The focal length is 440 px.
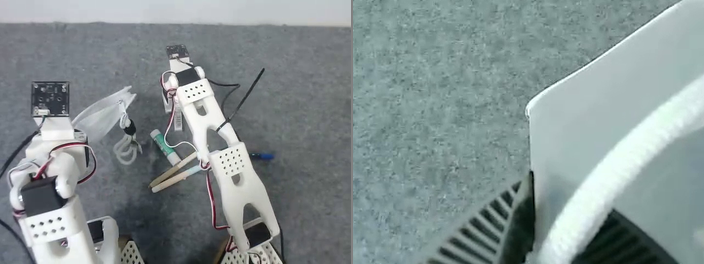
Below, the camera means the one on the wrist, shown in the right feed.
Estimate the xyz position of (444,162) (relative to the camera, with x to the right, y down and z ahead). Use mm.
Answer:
(-57, 21, 315)

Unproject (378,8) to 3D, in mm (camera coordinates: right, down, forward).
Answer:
(-120, -100, 375)

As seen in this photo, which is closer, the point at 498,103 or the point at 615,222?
the point at 615,222

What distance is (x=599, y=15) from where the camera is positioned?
0.326 metres

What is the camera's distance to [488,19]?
1.140ft

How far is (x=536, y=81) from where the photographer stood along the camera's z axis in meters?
0.319

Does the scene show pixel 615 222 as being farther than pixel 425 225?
No

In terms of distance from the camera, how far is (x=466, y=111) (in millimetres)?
325

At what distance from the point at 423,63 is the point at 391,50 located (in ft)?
0.100

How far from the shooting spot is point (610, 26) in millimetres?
320

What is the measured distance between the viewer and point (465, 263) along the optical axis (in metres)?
0.093

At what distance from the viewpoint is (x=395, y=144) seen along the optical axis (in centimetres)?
32.9

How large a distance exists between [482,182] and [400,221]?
0.060m

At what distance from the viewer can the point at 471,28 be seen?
0.349 meters

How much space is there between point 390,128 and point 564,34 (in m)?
0.144

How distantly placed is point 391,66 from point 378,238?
5.10 inches

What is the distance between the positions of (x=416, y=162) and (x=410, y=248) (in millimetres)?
58

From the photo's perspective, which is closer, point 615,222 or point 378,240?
point 615,222

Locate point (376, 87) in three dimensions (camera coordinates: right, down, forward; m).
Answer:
(-0.113, -0.033, 0.350)

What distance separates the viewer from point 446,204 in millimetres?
304

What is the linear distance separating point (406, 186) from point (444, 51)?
105 mm
